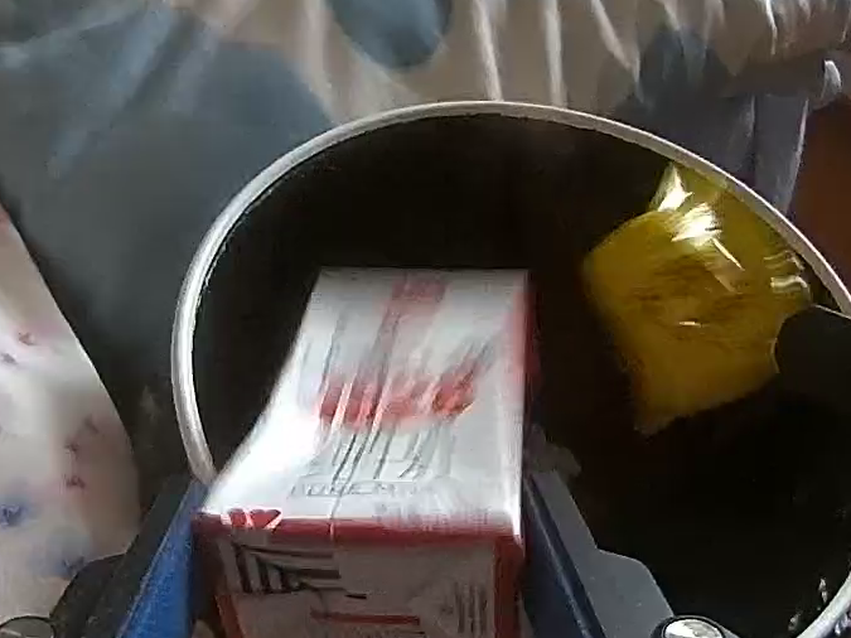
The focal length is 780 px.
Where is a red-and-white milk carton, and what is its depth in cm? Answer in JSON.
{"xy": [361, 532], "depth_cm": 10.1}
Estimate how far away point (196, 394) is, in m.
0.18
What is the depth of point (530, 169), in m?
0.27
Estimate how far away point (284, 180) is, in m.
0.23
